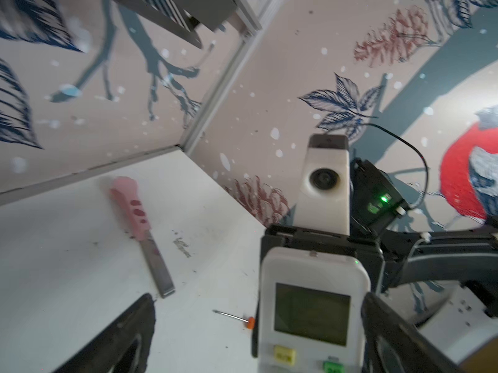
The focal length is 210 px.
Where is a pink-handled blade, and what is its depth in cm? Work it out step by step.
Position in the image: (124, 191)
Opposite edges: (118, 176), (146, 232)
Apparent span = √((146 - 118)² + (232 - 176)²) = 63 px
True span ≈ 12.5 cm
Distance from the camera = focal length × true span / apparent span = 210 × 12.5 / 63 = 41.7 cm
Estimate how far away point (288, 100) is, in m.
0.640
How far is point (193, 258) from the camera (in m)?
0.437
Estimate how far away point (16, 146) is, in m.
0.308
